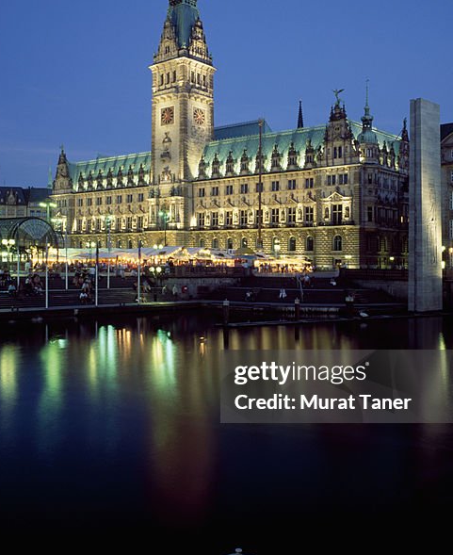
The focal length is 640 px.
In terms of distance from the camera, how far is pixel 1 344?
44.0m

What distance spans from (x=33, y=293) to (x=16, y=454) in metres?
52.0

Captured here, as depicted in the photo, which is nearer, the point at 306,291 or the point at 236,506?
the point at 236,506

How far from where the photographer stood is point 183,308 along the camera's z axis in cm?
7465

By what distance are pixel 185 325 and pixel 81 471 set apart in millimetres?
39853

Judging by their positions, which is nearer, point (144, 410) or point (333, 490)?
point (333, 490)

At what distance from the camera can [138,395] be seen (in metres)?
28.4

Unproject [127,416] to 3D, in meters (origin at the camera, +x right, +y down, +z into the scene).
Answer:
(-3.76, 5.22, 24.80)

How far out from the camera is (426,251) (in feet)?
231

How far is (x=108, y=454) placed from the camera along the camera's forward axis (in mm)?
19829

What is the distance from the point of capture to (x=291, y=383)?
32255 mm

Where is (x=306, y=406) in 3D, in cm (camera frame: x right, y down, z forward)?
(332, 532, 2730)

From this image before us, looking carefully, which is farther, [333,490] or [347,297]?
[347,297]

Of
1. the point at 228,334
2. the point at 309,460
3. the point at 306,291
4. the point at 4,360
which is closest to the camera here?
the point at 309,460

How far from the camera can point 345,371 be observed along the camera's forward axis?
3113 cm

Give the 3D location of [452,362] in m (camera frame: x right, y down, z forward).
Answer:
(13.13, 4.87, 38.10)

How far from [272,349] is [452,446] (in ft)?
72.0

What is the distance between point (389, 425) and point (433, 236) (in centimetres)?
5085

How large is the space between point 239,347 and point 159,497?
28.9m

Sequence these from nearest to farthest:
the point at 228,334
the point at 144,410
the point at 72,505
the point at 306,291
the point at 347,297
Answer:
the point at 72,505, the point at 144,410, the point at 228,334, the point at 347,297, the point at 306,291

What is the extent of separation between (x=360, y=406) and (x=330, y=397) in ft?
10.2

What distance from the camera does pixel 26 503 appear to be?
15797 millimetres

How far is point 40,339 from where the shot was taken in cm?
4706
